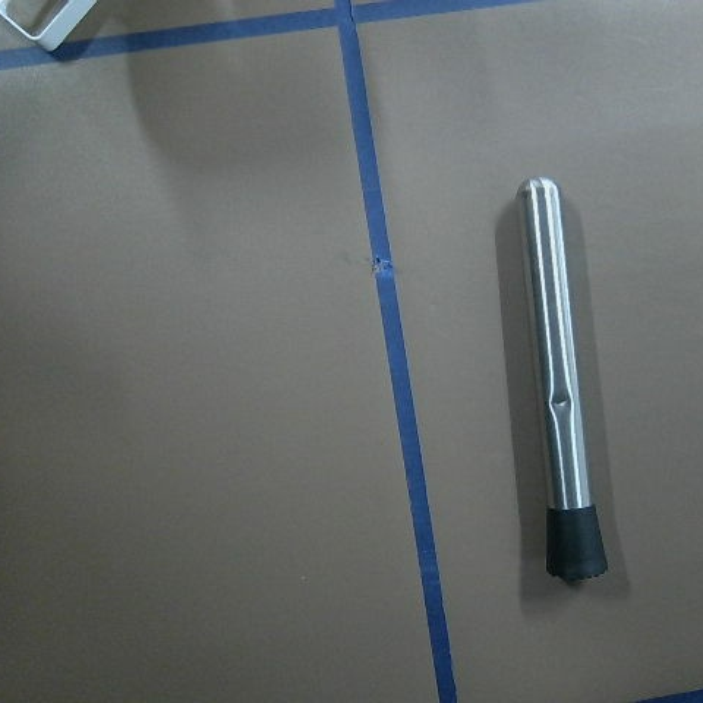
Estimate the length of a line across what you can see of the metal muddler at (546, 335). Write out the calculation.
Physical size ≈ 20.6 cm
Edges: (527, 180), (578, 578)
Size in the image = sqrt((578 - 527)^2 + (578 - 180)^2) = 401 px
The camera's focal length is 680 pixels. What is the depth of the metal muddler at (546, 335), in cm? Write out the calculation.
Distance = focal length * physical size / size in the image = 680 * 20.6 / 401 = 34.9 cm
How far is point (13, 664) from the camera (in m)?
0.354
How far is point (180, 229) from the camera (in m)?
0.357
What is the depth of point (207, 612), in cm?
36.1
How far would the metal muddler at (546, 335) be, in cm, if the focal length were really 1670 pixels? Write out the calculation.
Distance = focal length * physical size / size in the image = 1670 * 20.6 / 401 = 85.8 cm
